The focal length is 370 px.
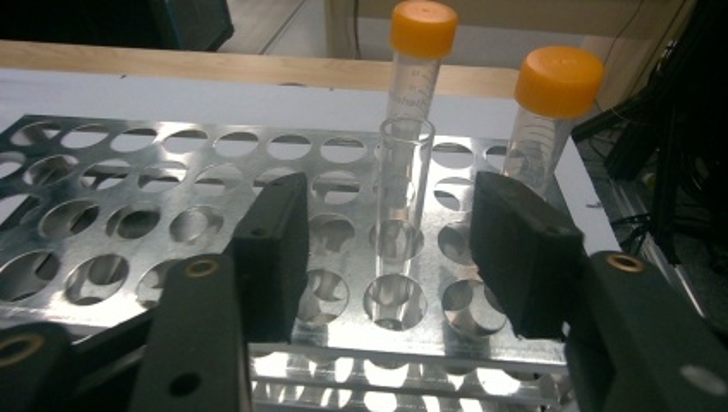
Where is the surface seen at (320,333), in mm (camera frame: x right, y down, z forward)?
(-12, 35, 104)

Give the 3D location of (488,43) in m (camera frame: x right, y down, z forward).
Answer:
(0.682, -0.889, 2.016)

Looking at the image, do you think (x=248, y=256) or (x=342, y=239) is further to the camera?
(x=342, y=239)

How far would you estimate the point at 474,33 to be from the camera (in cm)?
211.2

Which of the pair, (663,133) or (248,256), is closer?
(248,256)

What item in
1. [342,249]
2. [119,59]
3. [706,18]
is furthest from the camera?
[706,18]

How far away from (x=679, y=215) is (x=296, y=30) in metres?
1.975

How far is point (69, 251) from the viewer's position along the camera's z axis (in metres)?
0.122

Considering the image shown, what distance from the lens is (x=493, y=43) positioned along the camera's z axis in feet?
6.616

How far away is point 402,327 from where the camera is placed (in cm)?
10.6

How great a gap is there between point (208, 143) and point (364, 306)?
103 mm

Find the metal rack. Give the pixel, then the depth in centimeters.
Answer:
(129, 206), 13.6 centimeters

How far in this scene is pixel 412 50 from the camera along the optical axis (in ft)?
0.386

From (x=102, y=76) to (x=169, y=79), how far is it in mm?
66

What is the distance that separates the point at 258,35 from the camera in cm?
207.7

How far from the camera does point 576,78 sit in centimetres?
9.7

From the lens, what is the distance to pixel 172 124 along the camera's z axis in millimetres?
171

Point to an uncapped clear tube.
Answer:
(400, 172)

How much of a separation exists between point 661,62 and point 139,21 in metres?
1.627
